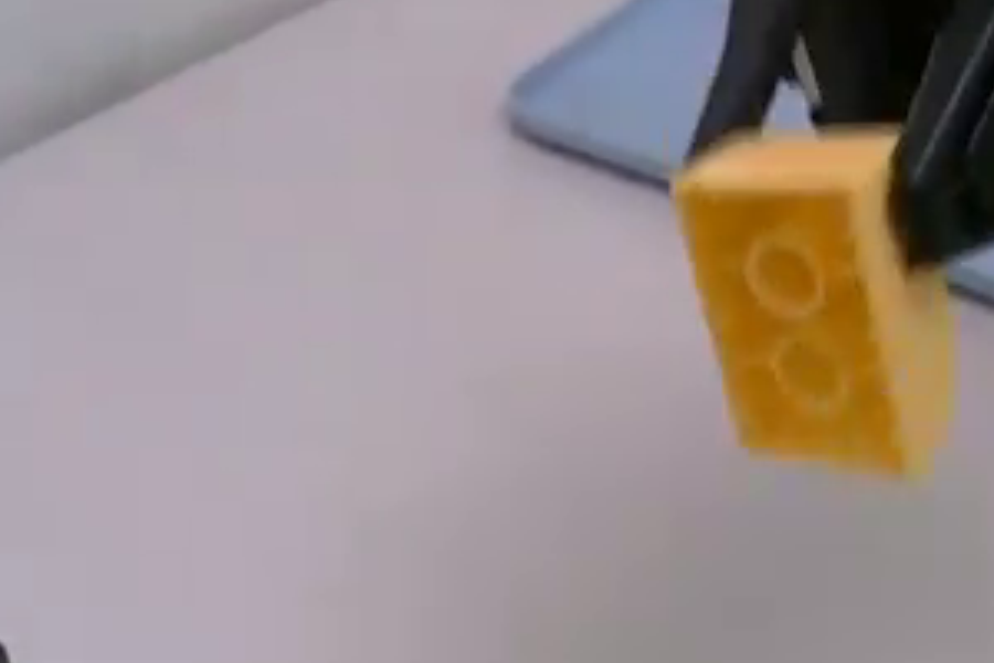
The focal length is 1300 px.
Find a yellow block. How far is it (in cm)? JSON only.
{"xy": [816, 303], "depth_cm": 17.9}
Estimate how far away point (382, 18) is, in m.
0.716
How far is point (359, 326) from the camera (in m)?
0.477
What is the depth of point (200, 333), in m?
0.459
